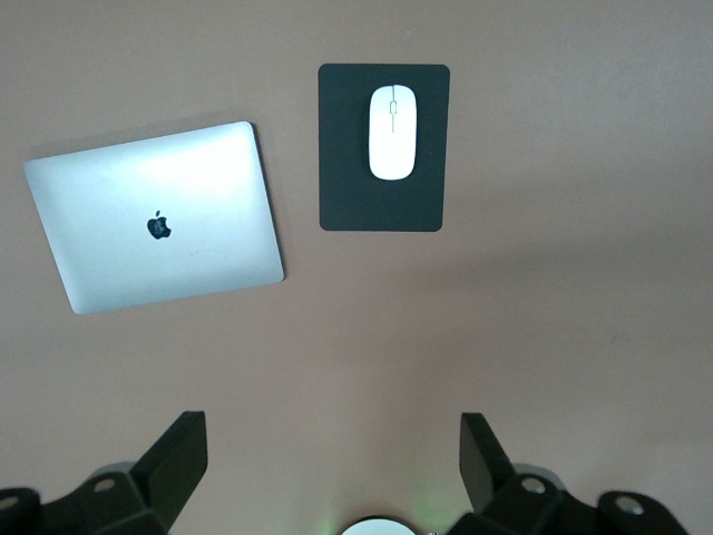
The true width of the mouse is 0.058 m.
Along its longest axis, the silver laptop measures 0.306 m.
